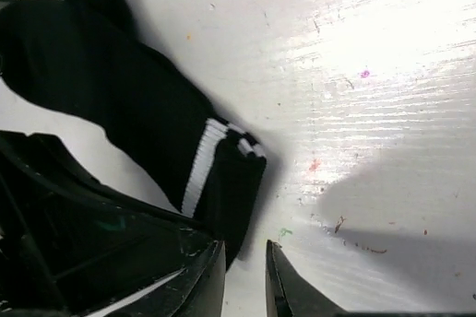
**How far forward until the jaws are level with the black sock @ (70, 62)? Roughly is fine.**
14 cm

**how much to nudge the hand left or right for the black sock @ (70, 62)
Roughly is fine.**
Left 12 cm

